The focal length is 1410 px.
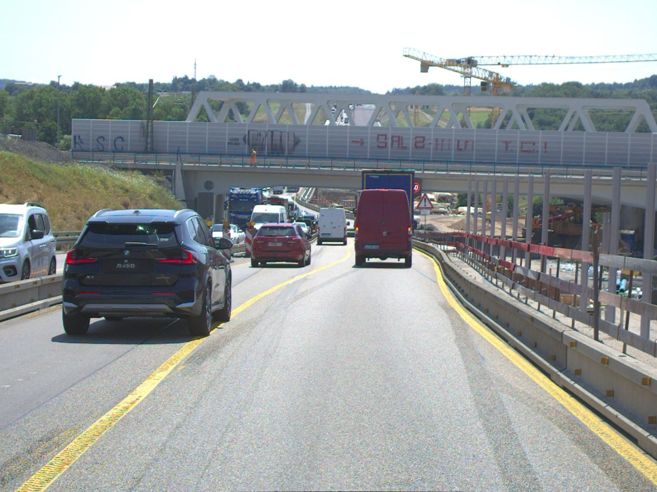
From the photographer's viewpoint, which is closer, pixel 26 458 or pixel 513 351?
pixel 26 458

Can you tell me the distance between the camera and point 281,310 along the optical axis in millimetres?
22933

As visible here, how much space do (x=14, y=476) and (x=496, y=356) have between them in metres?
8.50

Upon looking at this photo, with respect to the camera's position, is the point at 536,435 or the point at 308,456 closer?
the point at 308,456

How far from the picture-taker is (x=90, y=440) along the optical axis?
9557mm

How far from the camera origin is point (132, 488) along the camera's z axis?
7.87 m

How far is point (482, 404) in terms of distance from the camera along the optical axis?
38.3ft

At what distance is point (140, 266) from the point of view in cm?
1662

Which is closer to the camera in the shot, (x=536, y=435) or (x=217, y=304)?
(x=536, y=435)

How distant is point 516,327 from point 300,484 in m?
10.7

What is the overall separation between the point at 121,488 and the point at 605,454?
11.0ft

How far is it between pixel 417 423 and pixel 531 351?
6179 mm

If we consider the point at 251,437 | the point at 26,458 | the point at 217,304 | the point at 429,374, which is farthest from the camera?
the point at 217,304

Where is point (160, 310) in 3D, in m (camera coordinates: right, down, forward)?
(-1.97, 0.75, 16.52)

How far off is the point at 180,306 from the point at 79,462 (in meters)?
8.04

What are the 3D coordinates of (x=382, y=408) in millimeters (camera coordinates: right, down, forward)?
(426, 1290, 11200)

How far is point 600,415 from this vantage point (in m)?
11.1

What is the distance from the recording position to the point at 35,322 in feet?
65.2

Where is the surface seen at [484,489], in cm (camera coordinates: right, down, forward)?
(88, 137, 796)

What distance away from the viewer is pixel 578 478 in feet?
27.6

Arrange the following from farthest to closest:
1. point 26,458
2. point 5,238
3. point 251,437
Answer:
point 5,238, point 251,437, point 26,458

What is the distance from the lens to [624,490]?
26.1 feet

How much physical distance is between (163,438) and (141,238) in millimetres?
7836
